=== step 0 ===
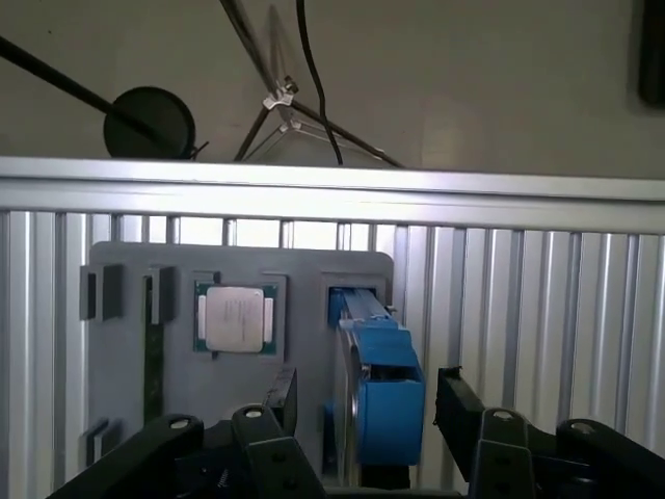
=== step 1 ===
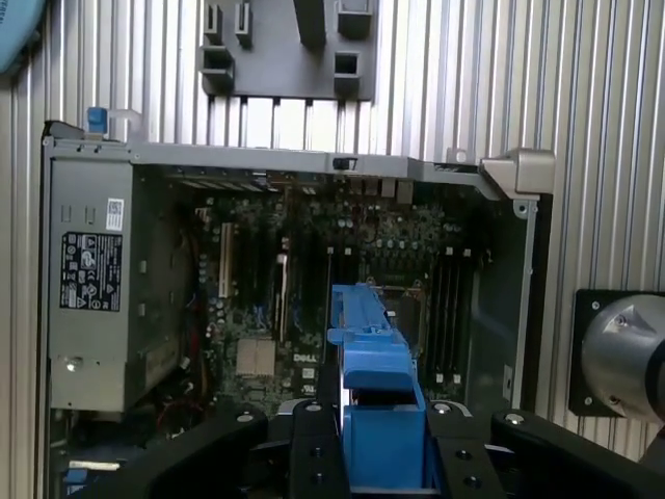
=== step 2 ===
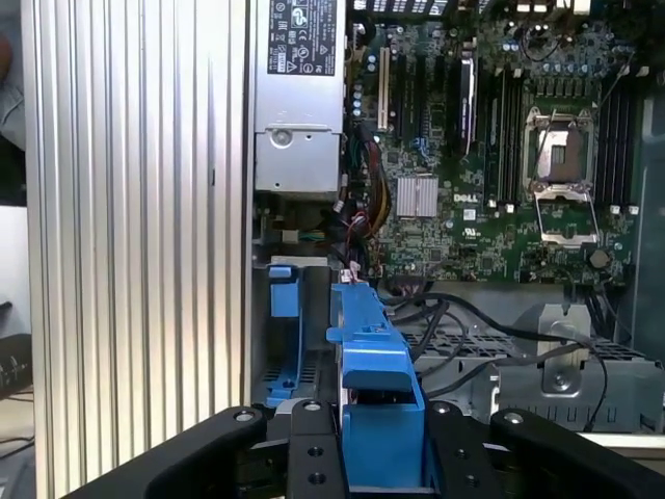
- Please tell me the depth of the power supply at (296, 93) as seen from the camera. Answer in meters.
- ~0.311m
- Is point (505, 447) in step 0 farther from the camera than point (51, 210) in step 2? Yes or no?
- no
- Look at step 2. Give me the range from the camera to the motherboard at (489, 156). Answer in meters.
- ~0.455m
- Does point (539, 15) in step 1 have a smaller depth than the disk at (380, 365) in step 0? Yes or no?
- no
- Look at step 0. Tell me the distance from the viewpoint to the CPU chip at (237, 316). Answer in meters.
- ~0.266m
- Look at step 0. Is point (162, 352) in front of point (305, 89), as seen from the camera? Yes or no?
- yes
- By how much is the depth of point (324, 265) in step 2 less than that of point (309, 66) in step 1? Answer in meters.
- 0.159m
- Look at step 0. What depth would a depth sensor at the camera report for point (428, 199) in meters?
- ~0.286m
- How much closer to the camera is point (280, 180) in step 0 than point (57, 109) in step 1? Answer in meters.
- 0.205m
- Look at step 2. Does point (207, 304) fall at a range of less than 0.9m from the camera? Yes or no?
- yes
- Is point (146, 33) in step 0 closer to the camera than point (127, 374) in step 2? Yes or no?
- no
